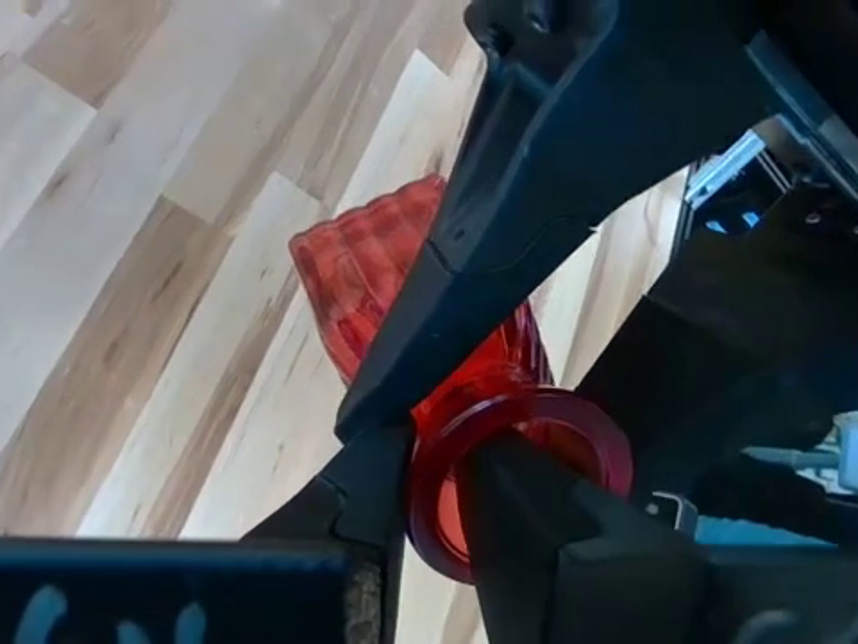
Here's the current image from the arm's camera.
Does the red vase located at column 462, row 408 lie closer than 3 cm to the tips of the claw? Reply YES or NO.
YES
